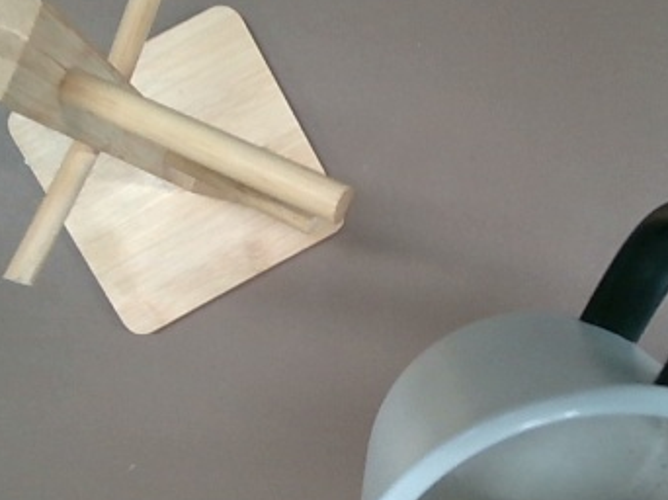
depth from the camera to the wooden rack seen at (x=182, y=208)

Around 49.9 cm.

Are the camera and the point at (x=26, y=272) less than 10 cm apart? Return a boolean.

false

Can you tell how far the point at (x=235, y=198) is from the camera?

Estimated at 47.5 cm.

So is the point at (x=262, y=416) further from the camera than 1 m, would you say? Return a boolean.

false

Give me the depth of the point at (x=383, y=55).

About 51.5 cm from the camera.

